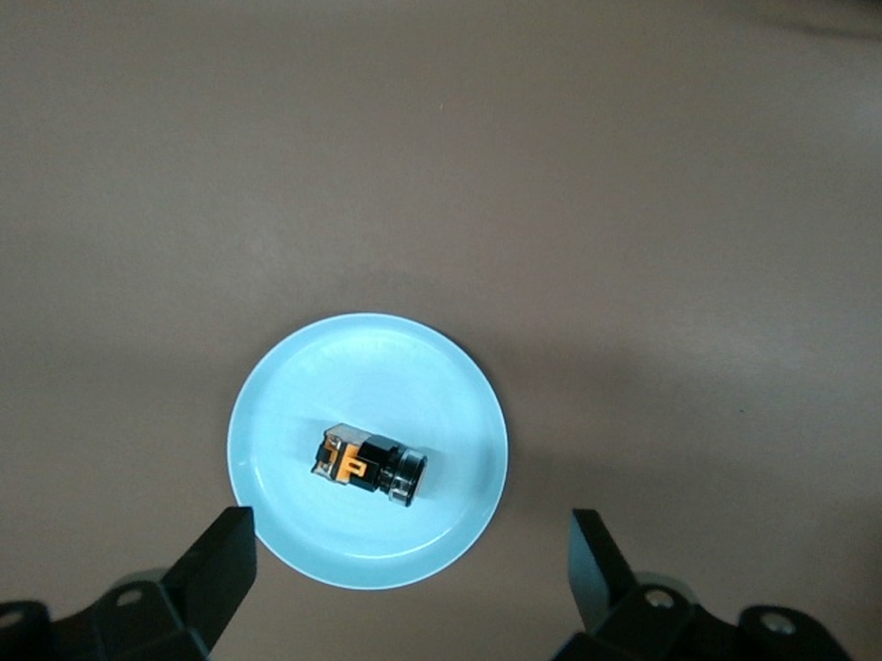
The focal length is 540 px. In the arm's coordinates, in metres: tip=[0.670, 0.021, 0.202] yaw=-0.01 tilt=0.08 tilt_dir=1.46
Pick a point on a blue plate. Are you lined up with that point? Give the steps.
Blue plate: at (276, 413)
Where the gripper would land: (429, 425)
Offset right in the picture ≈ -0.105 m
Offset up in the picture ≈ 0.010 m
Picture right, in the arm's axes = (cos(yaw), sin(yaw)) = (cos(-0.01), sin(-0.01)) = (1.000, -0.010)
Picture up, in the arm's axes = (-sin(yaw), cos(yaw)) = (0.010, 1.000)
Move = offset right × picture right + offset up × picture up = -0.105 × (1.000, -0.010) + 0.010 × (0.010, 1.000) = (-0.105, 0.011) m
Goal = tip + move = (0.670, 0.021) + (-0.105, 0.011) = (0.565, 0.032) m
Distance to move = √((-0.105)² + 0.011²) = 0.106 m
Lined up (within 0.02 m)? 0.106 ≥ 0.02, so no
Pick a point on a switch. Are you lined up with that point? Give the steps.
Switch: at (371, 466)
Where the gripper would land: (429, 425)
Offset right in the picture ≈ -0.036 m
Offset up in the picture ≈ -0.019 m
Picture right, in the arm's axes = (cos(yaw), sin(yaw)) = (cos(-0.01), sin(-0.01)) = (1.000, -0.010)
Picture up, in the arm's axes = (-sin(yaw), cos(yaw)) = (0.010, 1.000)
Move = offset right × picture right + offset up × picture up = -0.036 × (1.000, -0.010) + (-0.019) × (0.010, 1.000) = (-0.036, -0.019) m
Goal = tip + move = (0.670, 0.021) + (-0.036, -0.019) = (0.634, 0.002) m
Distance to move = √((-0.036)² + (-0.019)²) = 0.041 m
Lined up (within 0.02 m)? 0.041 ≥ 0.02, so no
